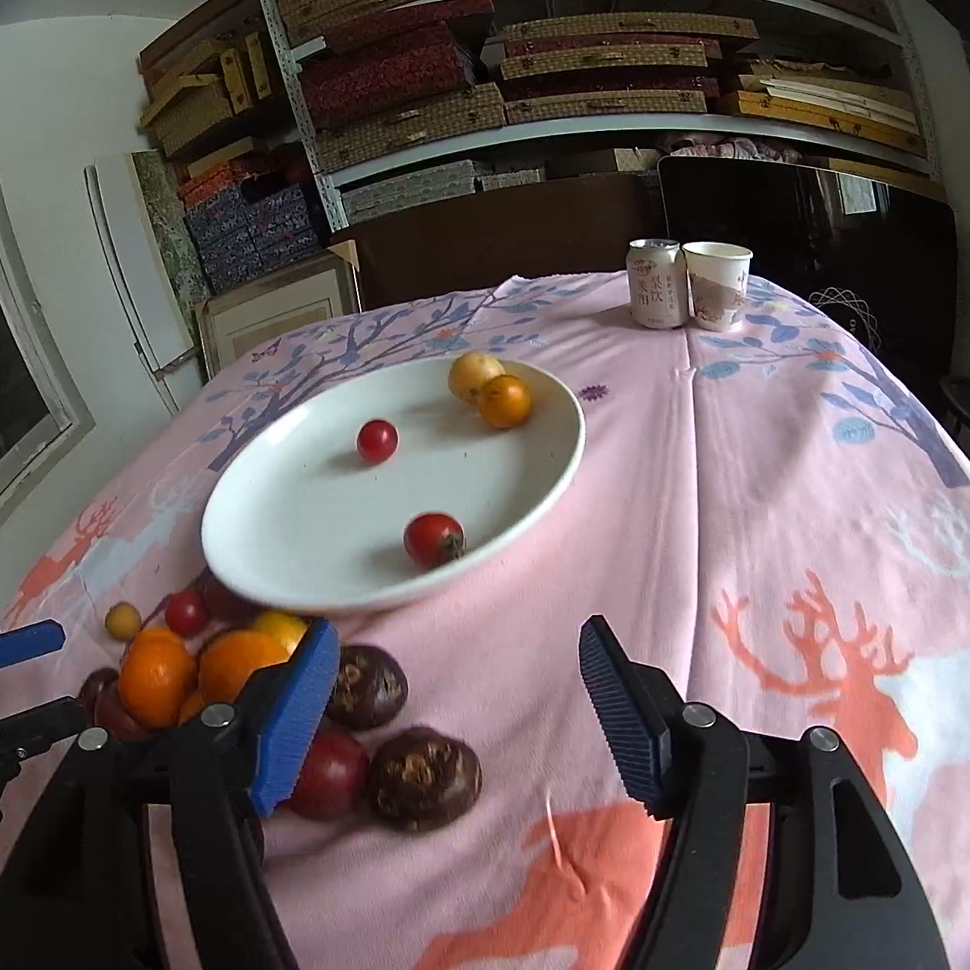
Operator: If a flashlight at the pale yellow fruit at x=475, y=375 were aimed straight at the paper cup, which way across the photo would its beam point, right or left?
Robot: Right
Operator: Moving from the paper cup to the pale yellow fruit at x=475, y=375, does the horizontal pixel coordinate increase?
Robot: No
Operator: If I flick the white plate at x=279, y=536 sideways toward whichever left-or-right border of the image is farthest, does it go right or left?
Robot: Right
